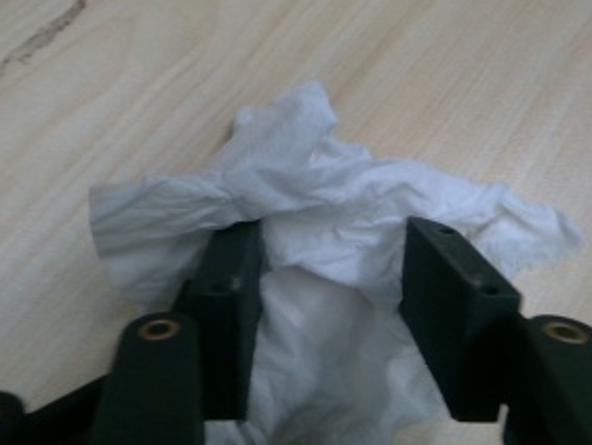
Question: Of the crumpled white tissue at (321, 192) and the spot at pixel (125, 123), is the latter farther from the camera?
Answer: yes

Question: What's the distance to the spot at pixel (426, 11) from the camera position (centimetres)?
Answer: 14.6 cm

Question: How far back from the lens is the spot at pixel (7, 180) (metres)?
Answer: 0.112 m

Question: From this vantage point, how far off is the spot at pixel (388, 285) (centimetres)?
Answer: 9.7 cm

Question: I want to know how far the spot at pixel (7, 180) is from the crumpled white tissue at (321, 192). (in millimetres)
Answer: 79 mm

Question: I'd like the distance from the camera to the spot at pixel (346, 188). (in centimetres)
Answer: 9.7 cm

